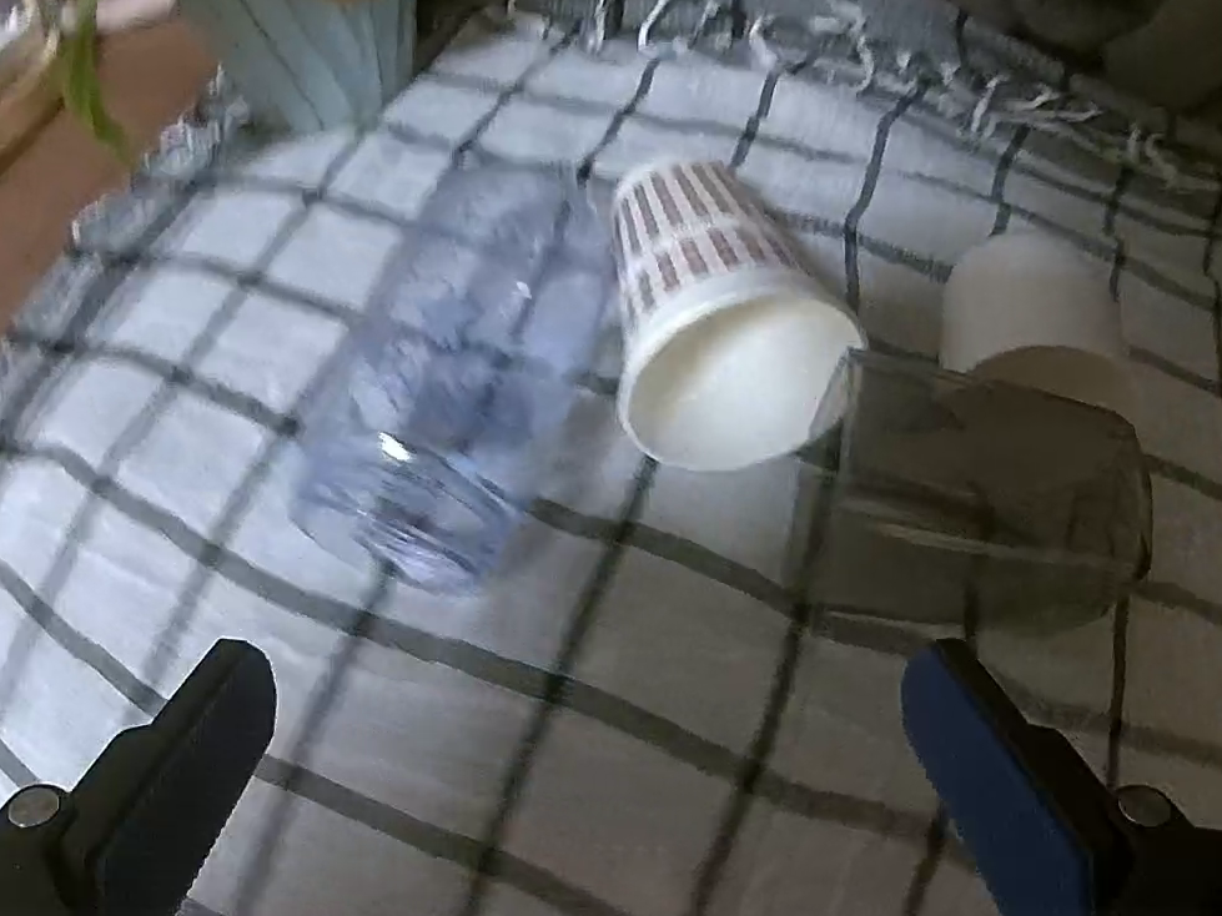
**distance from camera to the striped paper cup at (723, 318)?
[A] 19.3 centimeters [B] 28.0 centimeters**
A

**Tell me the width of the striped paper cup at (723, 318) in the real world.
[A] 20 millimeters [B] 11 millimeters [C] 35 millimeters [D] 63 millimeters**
D

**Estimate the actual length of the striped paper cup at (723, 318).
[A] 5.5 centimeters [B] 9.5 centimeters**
B

